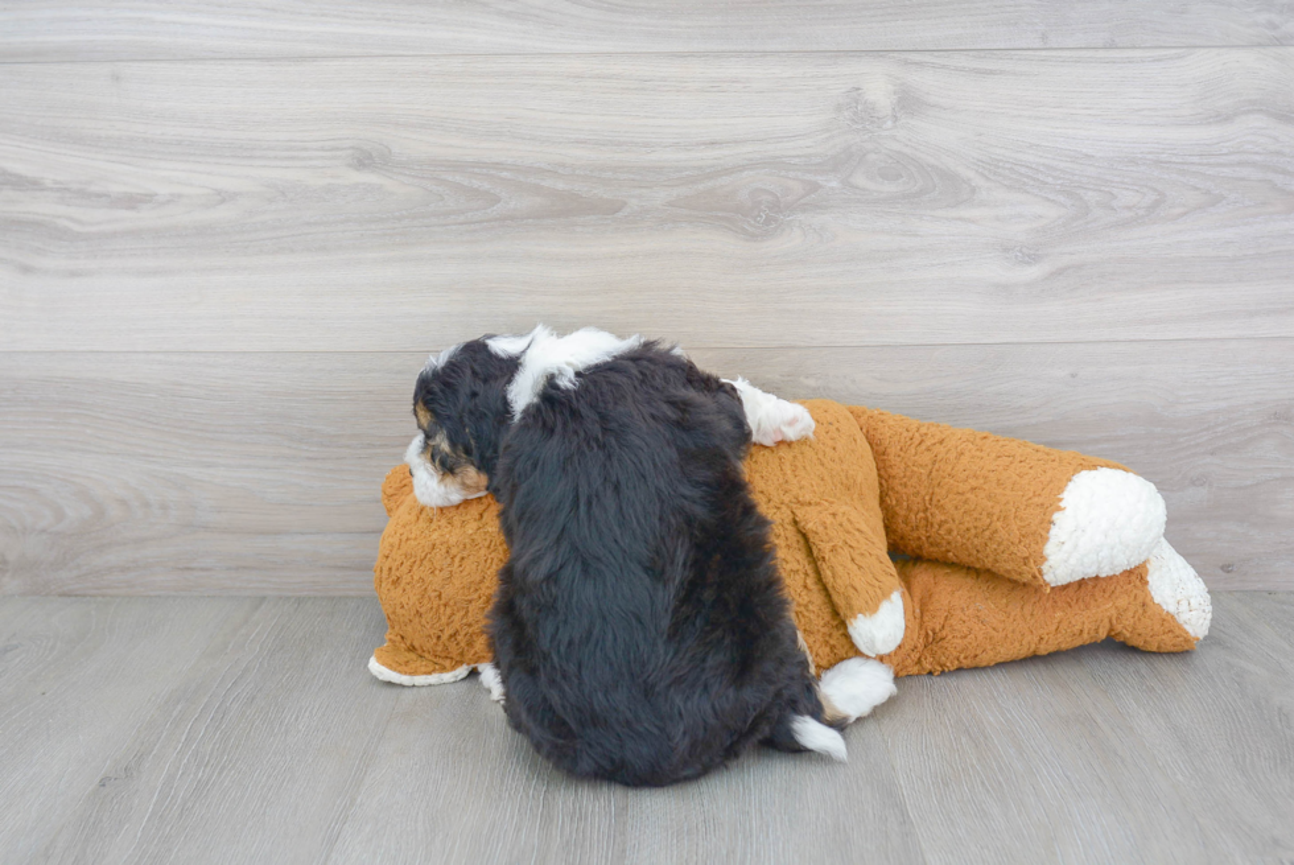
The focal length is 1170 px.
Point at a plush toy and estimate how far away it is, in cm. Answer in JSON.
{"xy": [837, 552], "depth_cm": 66.5}
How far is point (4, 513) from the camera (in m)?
0.855
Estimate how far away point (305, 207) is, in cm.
77.9
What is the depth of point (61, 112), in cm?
78.2
